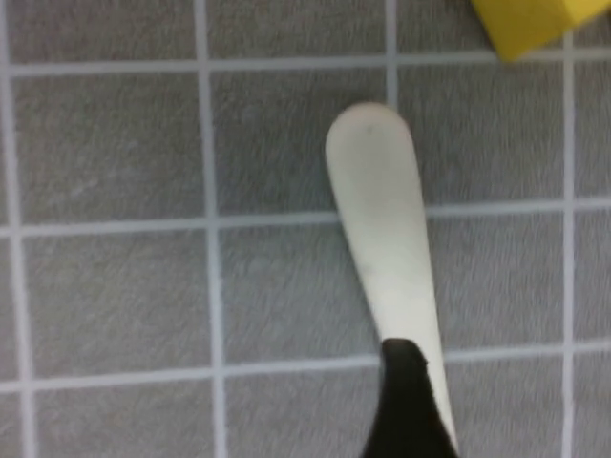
How far into the scene is the surface at (541, 229), counting from the camera?
1) 10 inches
2) 16 inches
3) 4 inches
4) 6 inches
4)

How far do you reckon the surface at (82, 278) is from the surface at (145, 93)?
1) 2 inches
2) 4 inches
1)

quick q: the surface at (402, 374) farther from cam than the surface at (82, 278)?
1) Yes
2) No
2)

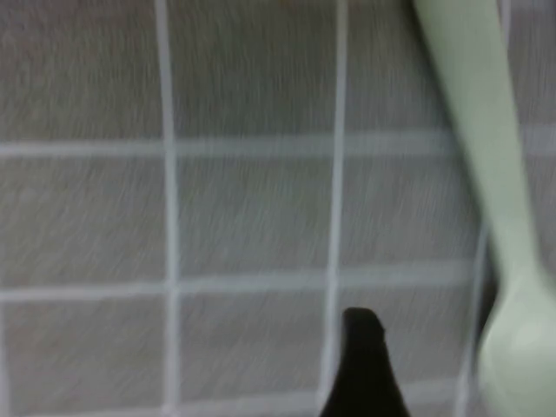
How far into the scene is the surface at (469, 173), counting from the camera?
1) 18 inches
2) 7 inches
3) 11 inches
4) 30 inches
2)

How far do you reckon the surface at (456, 254) is from the surface at (44, 192)?
1) 5 inches
2) 2 inches
1)

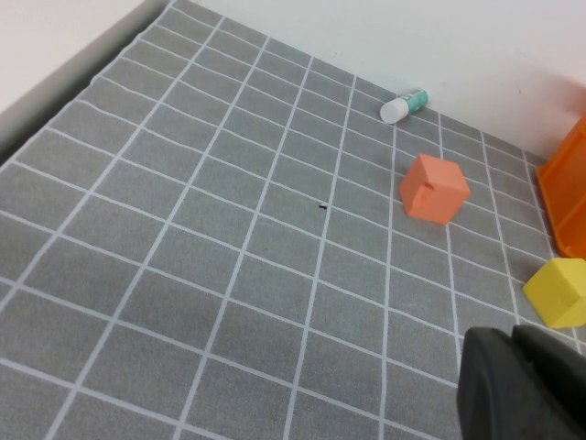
How far into the scene is the surface at (297, 309), counting from the camera?
1) 13 inches
2) 47 inches
3) 24 inches
1)

How far do you reckon the surface at (460, 171) is from the surface at (577, 164)?
1) 5 inches
2) 11 inches
1)

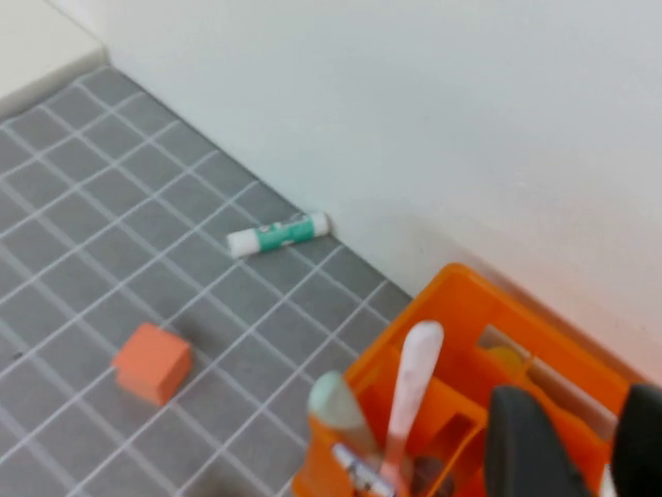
How far into the scene is the surface at (511, 80), counting from the camera?
1) 39 inches
2) 13 inches
3) 23 inches
2)

How far do you reckon the surface at (246, 344) is from the surface at (511, 80)?
1) 10 inches
2) 20 inches
1)

